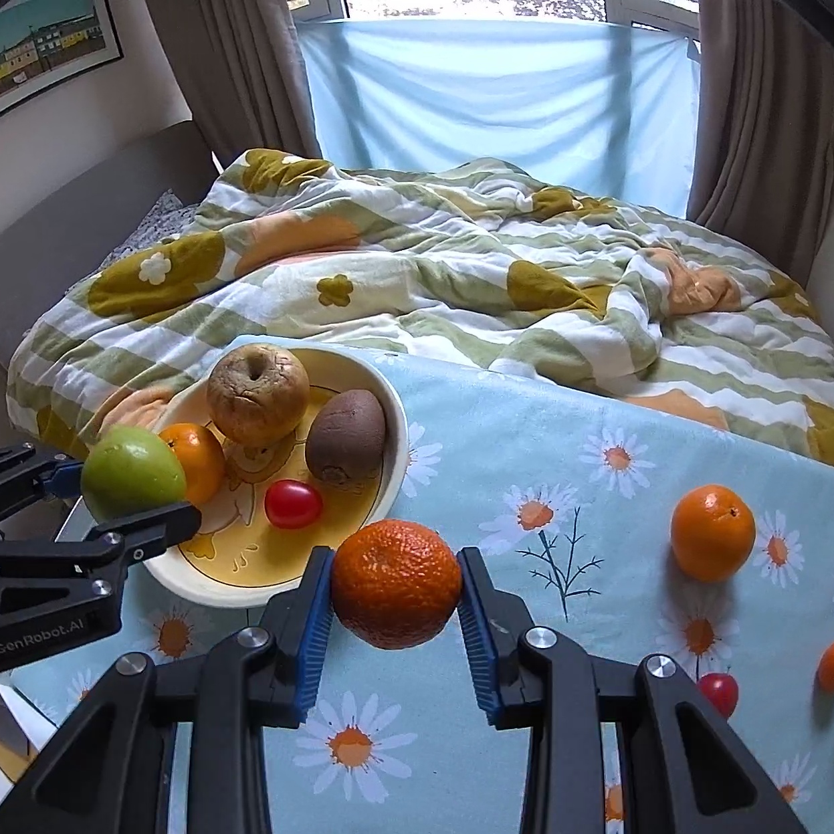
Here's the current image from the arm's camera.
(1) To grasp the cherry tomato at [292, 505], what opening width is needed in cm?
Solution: 4
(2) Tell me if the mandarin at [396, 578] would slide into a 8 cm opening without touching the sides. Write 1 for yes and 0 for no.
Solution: 1
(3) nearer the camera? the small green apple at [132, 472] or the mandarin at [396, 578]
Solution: mandarin
